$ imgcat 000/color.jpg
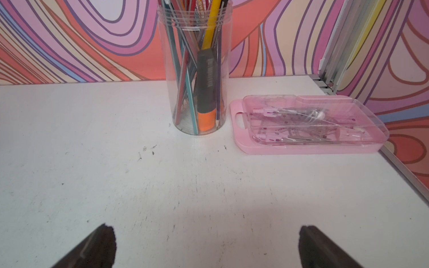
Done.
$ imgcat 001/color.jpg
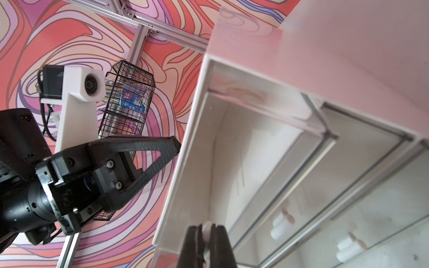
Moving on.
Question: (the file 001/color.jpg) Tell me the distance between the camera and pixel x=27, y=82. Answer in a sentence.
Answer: Its depth is about 53 cm.

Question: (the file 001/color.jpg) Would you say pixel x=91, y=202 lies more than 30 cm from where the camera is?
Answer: no

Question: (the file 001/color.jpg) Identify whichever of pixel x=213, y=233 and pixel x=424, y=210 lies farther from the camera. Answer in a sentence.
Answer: That would be pixel x=424, y=210.

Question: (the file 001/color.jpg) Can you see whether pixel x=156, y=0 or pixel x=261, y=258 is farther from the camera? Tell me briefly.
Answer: Looks like pixel x=156, y=0.

